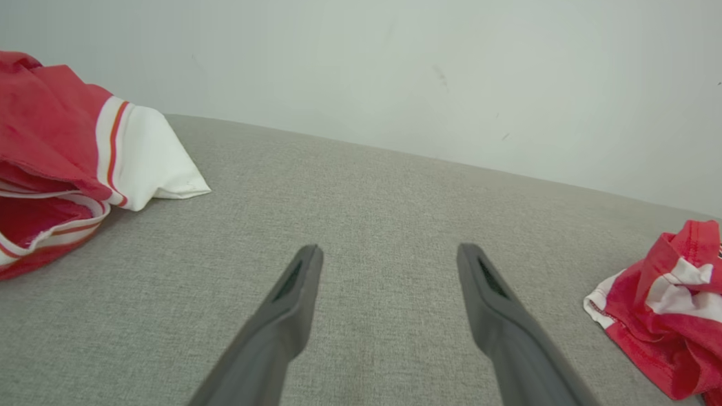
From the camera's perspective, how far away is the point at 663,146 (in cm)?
65.7

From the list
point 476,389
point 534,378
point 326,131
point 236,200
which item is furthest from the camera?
point 326,131

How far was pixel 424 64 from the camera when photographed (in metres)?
0.583

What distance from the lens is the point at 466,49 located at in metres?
0.571

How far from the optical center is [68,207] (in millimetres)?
215

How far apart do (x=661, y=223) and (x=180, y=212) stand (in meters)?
0.547

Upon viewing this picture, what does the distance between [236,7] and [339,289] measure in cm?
53.0

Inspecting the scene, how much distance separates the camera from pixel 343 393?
165 millimetres

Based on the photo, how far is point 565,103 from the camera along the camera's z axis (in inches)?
24.26

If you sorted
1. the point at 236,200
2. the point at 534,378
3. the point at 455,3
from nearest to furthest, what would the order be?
the point at 534,378 < the point at 236,200 < the point at 455,3

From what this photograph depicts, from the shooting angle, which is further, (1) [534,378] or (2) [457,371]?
(2) [457,371]

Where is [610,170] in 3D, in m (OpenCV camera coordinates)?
(0.531, -0.069, 0.688)

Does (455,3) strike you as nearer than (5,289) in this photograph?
No

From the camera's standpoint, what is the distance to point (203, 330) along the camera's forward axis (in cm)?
18.1

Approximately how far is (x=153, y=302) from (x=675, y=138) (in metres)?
0.913

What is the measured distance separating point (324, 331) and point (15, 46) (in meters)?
0.772

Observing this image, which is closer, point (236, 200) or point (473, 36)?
point (236, 200)

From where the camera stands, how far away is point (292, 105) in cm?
62.5

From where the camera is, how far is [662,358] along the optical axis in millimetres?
208

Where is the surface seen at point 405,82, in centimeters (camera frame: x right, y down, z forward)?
(7.9, -21.5, 60.0)

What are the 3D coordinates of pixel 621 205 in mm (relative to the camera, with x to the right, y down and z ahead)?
(355, 3, 437)

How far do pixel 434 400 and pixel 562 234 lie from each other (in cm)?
22.8

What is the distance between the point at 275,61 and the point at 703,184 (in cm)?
95.5
